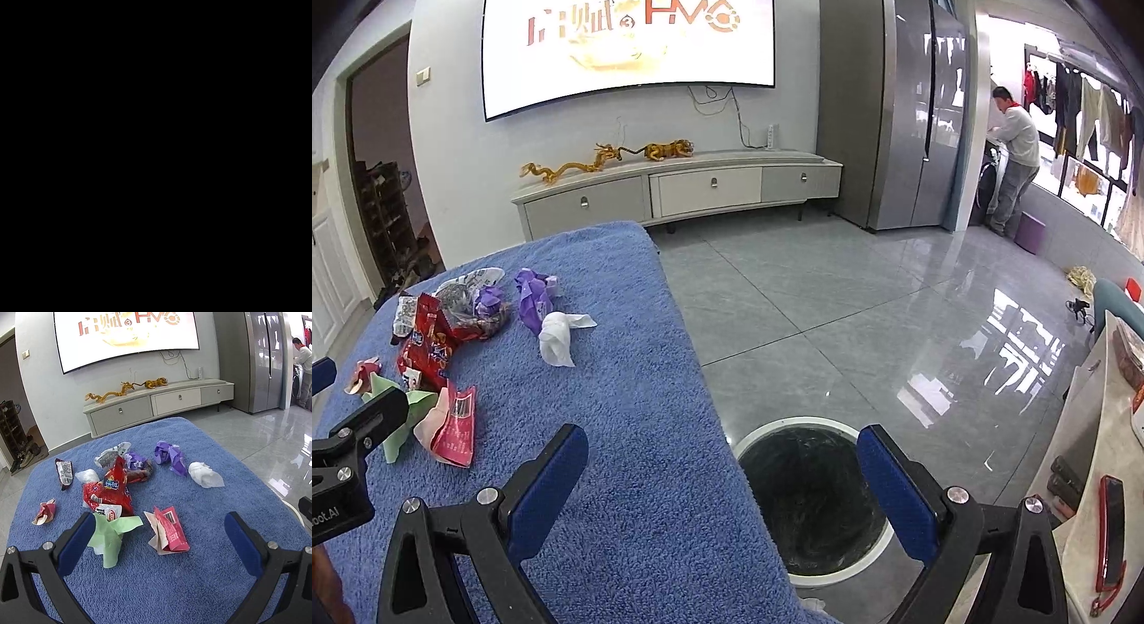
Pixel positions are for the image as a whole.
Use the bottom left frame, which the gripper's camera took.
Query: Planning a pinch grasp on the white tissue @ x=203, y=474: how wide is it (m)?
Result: 0.033
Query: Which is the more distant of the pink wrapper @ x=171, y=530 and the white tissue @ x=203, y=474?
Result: white tissue
